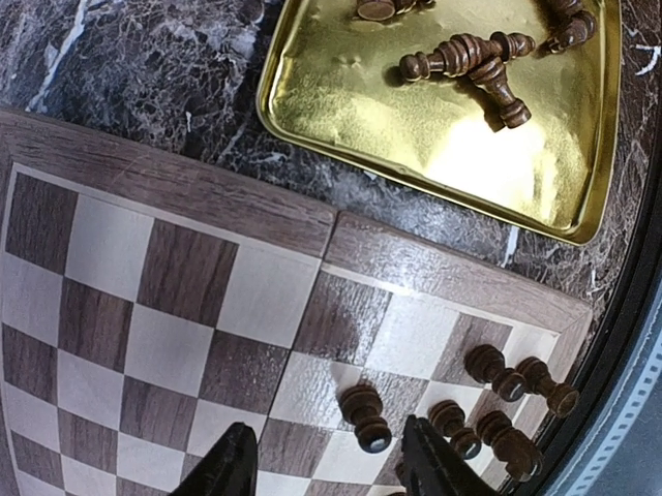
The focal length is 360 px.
**Question:** Would the point at (87, 60) be more than 10 in from the camera in this shot? Answer yes or no.
**Answer:** no

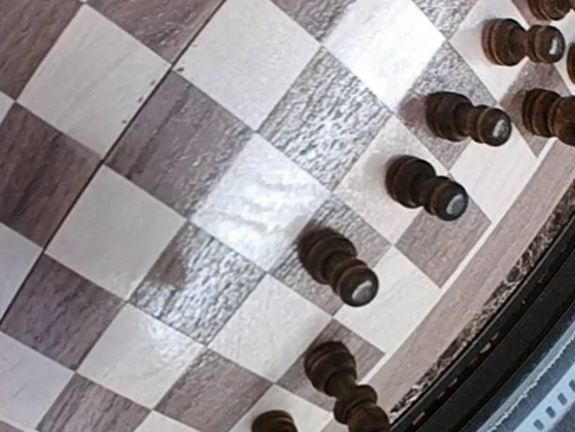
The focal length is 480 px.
**Question:** Would the point at (28, 315) be more than 6.6 in from the camera in this shot? Answer yes or no.
**Answer:** no

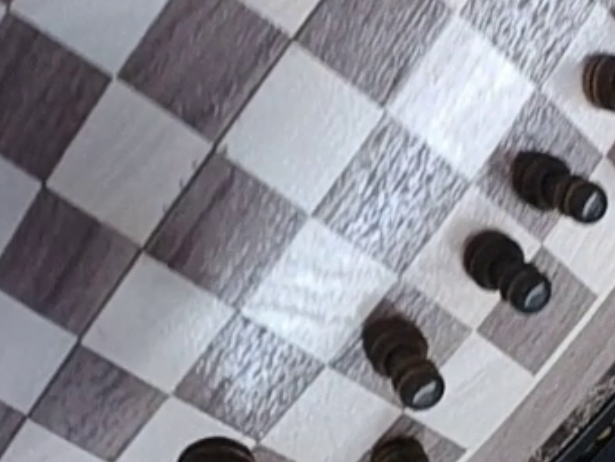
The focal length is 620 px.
**Question:** Would the point at (511, 425) be more than 3 in from the camera in this shot? Answer yes or no.
**Answer:** yes

